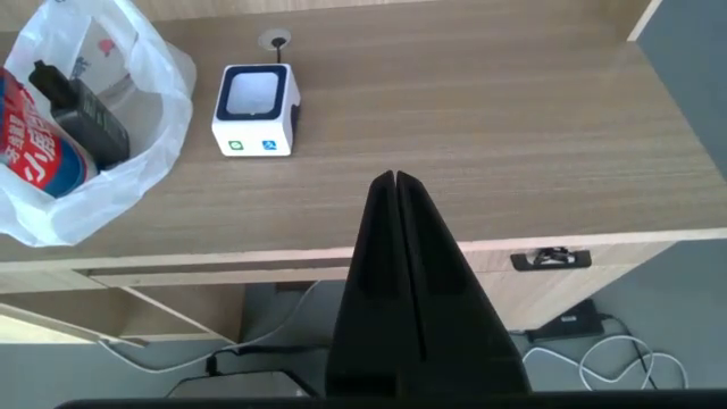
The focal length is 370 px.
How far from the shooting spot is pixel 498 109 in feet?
1.756

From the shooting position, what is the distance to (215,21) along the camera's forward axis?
66.8cm

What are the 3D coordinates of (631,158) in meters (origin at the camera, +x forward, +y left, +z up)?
(0.489, -0.353, 0.061)

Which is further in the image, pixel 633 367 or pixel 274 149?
pixel 633 367

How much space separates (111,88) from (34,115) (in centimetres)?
15.8

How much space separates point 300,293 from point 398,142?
744 millimetres

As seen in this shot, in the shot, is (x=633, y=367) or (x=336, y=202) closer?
(x=336, y=202)

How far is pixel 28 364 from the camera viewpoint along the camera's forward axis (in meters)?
1.047

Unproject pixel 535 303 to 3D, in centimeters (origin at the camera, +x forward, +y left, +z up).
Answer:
(76.1, -35.3, -20.5)

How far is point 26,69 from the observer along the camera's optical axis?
0.454 m

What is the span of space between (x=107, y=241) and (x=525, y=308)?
757 mm

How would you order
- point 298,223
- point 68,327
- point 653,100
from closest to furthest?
point 298,223 → point 653,100 → point 68,327

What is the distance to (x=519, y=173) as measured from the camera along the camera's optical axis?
0.480 meters

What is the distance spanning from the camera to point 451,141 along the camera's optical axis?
508mm

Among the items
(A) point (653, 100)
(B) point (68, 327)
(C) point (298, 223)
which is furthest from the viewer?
(B) point (68, 327)

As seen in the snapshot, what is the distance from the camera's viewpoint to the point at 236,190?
47.8cm

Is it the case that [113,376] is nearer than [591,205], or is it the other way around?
[591,205]

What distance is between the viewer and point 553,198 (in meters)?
0.461

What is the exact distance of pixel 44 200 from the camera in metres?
0.406

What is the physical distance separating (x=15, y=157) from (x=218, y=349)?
814 millimetres

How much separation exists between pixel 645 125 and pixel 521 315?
1.613 feet

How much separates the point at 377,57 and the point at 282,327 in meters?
0.799

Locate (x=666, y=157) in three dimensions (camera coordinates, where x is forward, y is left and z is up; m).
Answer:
(0.488, -0.399, 0.062)
